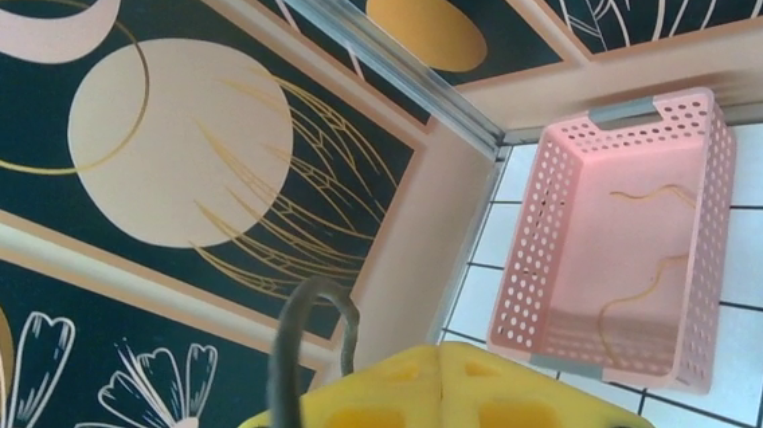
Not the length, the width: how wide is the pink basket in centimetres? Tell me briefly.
The pink basket has a width of 21.7 centimeters.

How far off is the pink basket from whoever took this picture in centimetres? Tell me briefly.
The pink basket has a depth from the camera of 58.2 centimeters.

